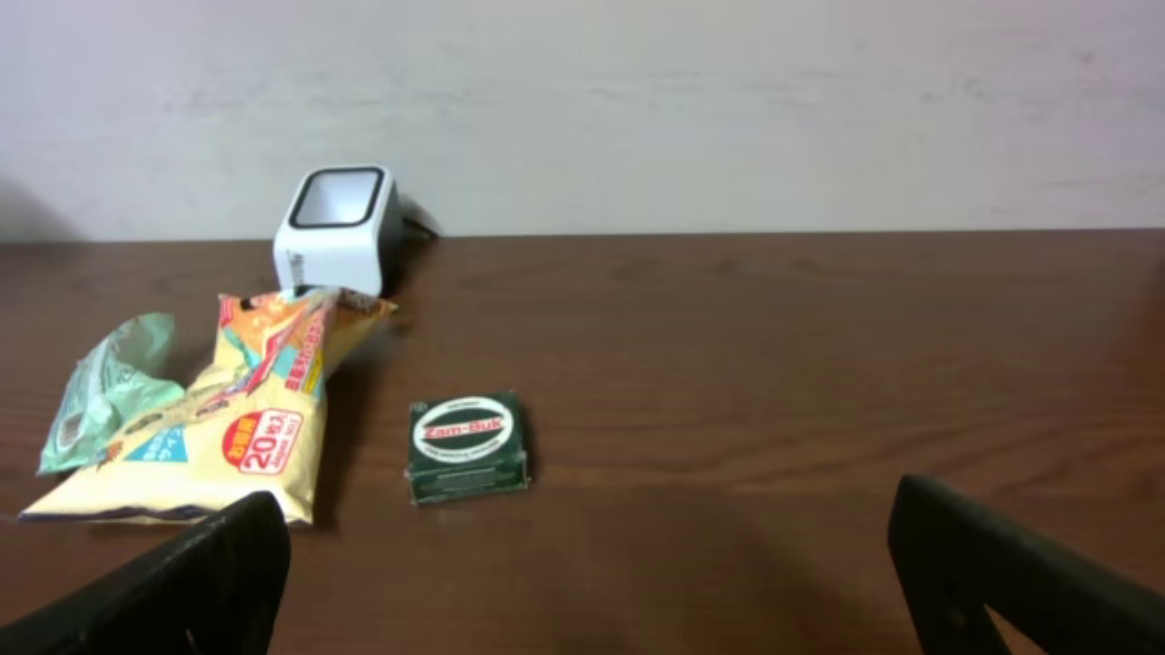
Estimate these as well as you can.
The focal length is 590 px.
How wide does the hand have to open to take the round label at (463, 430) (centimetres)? 5.6 centimetres, roughly.
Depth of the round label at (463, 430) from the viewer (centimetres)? Close to 32.6 centimetres.
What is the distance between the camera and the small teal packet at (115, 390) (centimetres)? About 34.5 centimetres from the camera.
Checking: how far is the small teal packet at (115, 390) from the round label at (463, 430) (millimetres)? It's about 211 millimetres.
